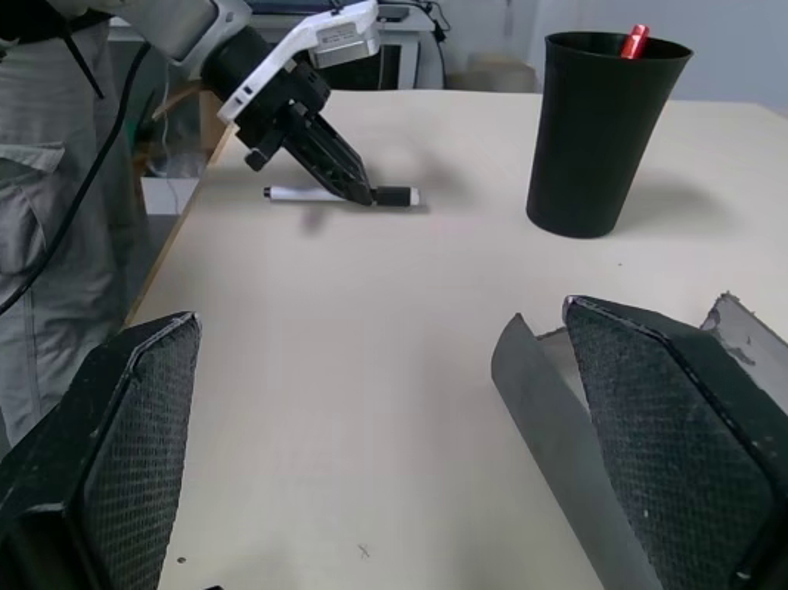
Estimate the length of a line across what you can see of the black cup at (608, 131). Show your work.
Physical size ≈ 12.9 cm
Opposite edges: (597, 236), (620, 34)
Size in pixels = √((620 - 597)² + (236 - 34)²) = 203 px
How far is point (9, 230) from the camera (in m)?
0.775
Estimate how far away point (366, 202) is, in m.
0.403
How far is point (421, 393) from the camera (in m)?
0.254
